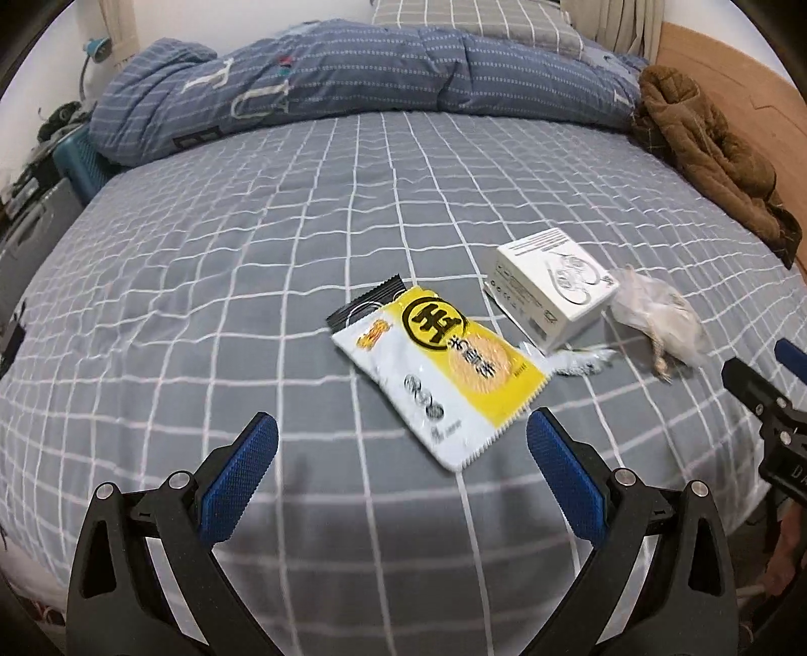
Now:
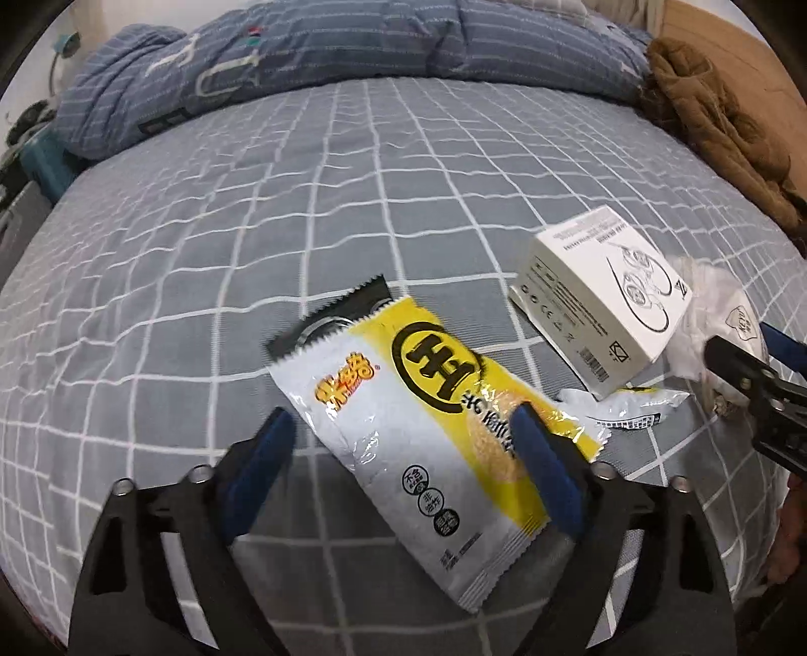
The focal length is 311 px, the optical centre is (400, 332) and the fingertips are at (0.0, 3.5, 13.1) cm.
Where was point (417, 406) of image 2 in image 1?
[415, 348]
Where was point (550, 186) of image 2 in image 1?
[526, 214]
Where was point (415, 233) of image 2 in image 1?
[423, 248]
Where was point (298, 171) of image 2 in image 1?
[335, 198]
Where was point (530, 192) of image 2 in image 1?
[509, 219]
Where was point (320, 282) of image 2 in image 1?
[357, 277]
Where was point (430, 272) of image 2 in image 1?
[432, 273]
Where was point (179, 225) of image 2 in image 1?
[239, 232]
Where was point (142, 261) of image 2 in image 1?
[210, 256]
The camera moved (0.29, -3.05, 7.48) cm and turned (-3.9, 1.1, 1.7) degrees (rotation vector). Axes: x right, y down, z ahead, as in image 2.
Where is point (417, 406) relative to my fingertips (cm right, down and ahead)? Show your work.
Same point in image 1: (415, 348)
Lens distortion: small
With the camera's turn undone = (415, 348) rotated by (3.9, -1.1, -1.7) degrees = (409, 326)
Shift in y = 326 - 406 = -80 px
Pixels from centre = 326 - 332 = -6 px
Depth = (focal length · move down - pixels from centre · move ahead) / shift = (311 · (-3.05) - (-6) · 7.48) / (-80) = (-948.55 - (-44.88)) / (-80) = -903.67 / (-80) = 11.3 cm
Right of the camera = (x - centre x) · depth / focal length = (417 - 400) · 11.3 / 311 = 0.6 cm
Down from the camera = (y - centre y) · depth / focal length = (406 - 332) · 11.3 / 311 = 2.7 cm
Offset = (right, down, depth) - fingertips = (0.6, 2.7, 11.3) - (0.0, 3.5, 13.1) = (0.6, -0.8, -1.8) cm
If I closed now, would that point be between the fingertips? maybe
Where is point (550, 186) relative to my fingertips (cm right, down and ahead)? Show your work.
Same point in image 1: (526, 214)
Lens distortion: too large to triangulate
Depth ≈ 20.5 cm
Right of the camera ≈ 11.7 cm
Down from the camera ≈ -11.4 cm
Offset = (right, down, depth) - fingertips = (11.7, -11.4, 20.5) - (0.0, 3.5, 13.1) = (11.7, -14.9, 7.4) cm
If I closed now, would that point be between the fingertips? no
